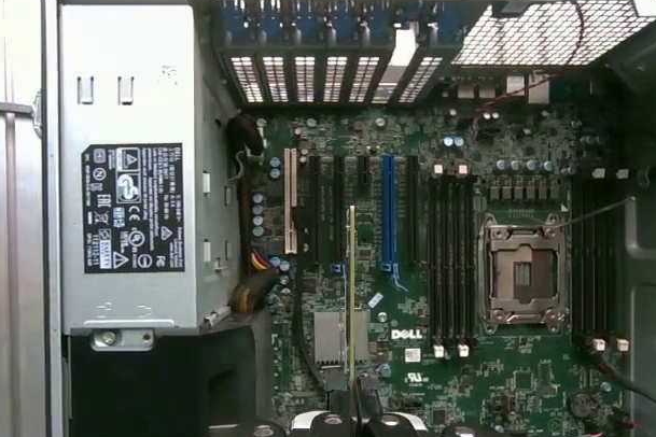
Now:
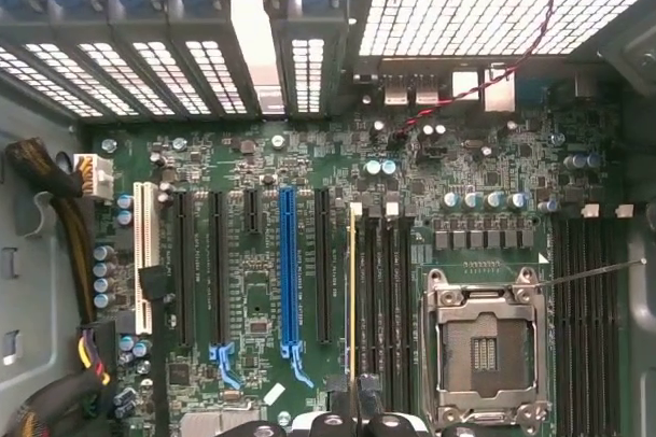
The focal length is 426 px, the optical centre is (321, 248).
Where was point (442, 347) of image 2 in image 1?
[493, 268]
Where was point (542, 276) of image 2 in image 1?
[563, 220]
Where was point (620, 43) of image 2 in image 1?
[621, 59]
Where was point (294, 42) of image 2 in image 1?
[425, 59]
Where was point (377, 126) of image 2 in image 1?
[452, 113]
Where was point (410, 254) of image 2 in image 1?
[472, 203]
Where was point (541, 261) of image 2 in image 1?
[563, 209]
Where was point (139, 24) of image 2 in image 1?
[342, 47]
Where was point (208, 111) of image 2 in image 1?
[337, 100]
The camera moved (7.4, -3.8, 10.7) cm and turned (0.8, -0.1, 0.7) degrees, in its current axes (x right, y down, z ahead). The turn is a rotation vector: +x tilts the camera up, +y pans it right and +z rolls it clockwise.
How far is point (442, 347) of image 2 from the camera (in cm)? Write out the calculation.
In image 1: (493, 268)
Lens distortion: small
With the camera's turn undone = (493, 268) rotated by (-0.8, 0.1, -0.7) degrees = (494, 272)
Shift in y = 272 − 347 = -75 px
Pixels from centre = 272 − 248 = 24 px
Depth = (focal length × move down − pixels from centre × move ahead) / shift = (426 × (-3.8) − 24 × 10.7) / (-75) = (-1618.8 − 256.8) / (-75) = -1875.6 / (-75) = 25.0 cm
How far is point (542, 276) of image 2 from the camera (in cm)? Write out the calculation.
In image 1: (563, 220)
Lens distortion: small
With the camera's turn undone = (563, 220) rotated by (-0.8, 0.1, -0.7) degrees = (563, 223)
Shift in y = 223 − 276 = -53 px
Pixels from centre = 223 − 248 = -25 px
Depth = (focal length × move down − pixels from centre × move ahead) / shift = (426 × (-3.8) − (-25) × 10.7) / (-53) = (-1618.8 − (-267.5)) / (-53) = -1351.3 / (-53) = 25.5 cm
